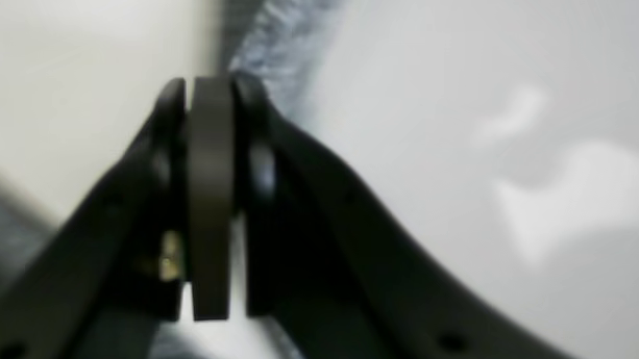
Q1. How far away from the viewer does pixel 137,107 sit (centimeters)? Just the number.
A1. 24.0

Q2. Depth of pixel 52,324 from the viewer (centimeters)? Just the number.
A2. 5.9

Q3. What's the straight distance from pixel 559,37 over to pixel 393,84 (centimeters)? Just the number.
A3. 5.6

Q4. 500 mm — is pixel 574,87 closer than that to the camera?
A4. yep

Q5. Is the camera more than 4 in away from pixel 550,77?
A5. yep

